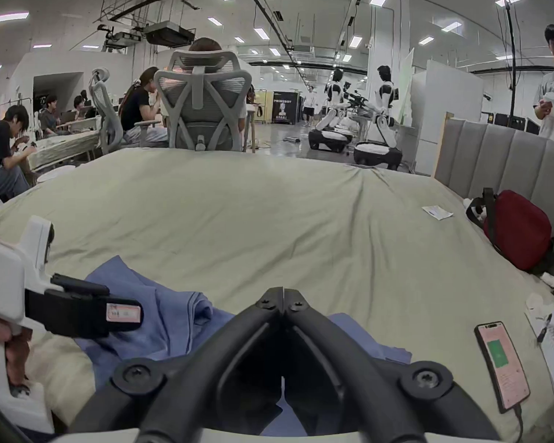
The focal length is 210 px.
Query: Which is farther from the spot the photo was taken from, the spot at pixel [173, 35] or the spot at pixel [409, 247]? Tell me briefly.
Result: The spot at pixel [173, 35] lies farther out.
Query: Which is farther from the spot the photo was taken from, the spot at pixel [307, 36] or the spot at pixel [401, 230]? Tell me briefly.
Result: The spot at pixel [307, 36] lies farther out.
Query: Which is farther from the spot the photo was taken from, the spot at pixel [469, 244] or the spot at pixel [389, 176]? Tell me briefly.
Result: The spot at pixel [389, 176] lies farther out.
